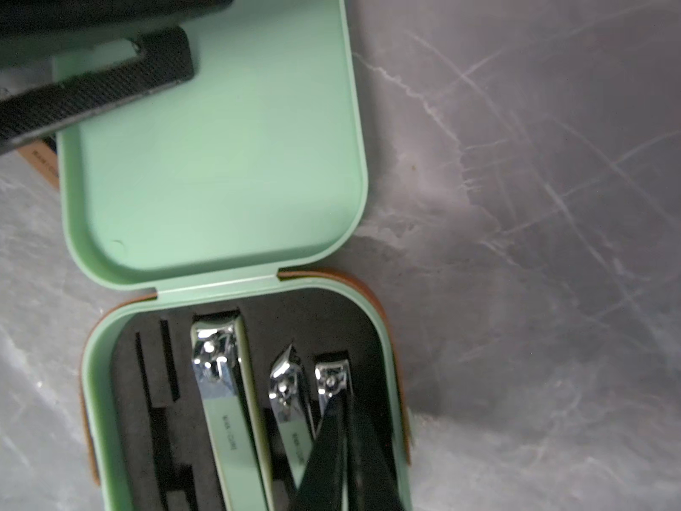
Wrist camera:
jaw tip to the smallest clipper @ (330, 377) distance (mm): 13
